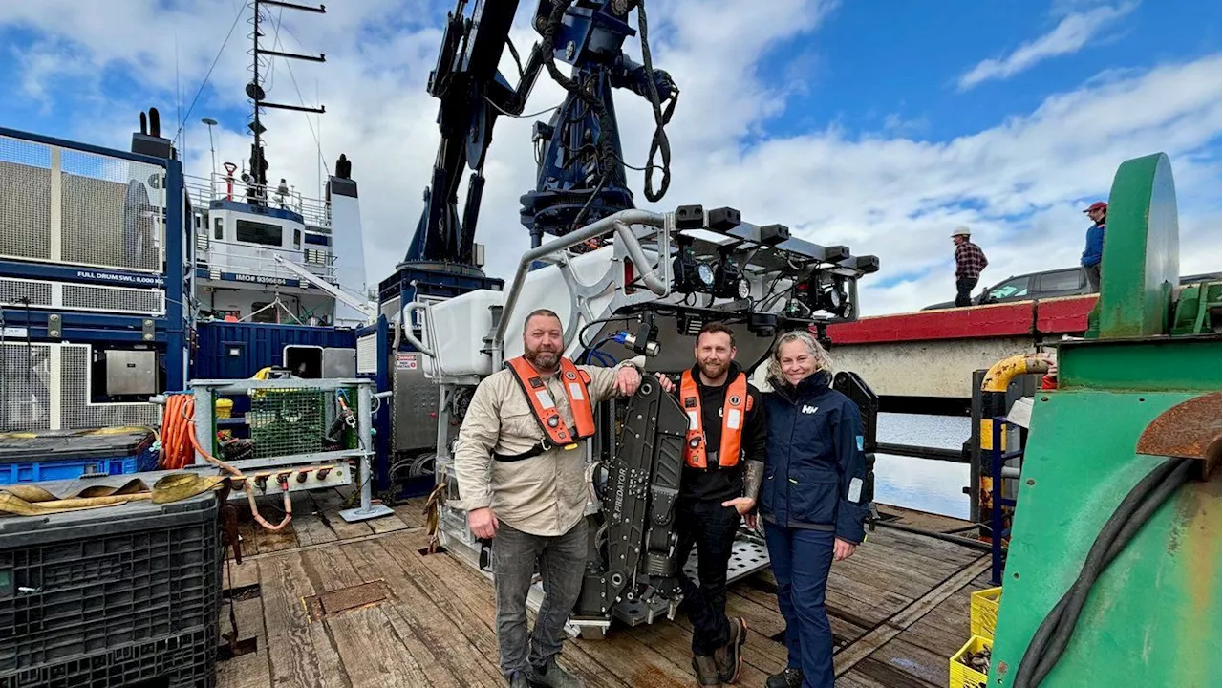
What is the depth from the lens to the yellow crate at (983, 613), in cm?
247.7
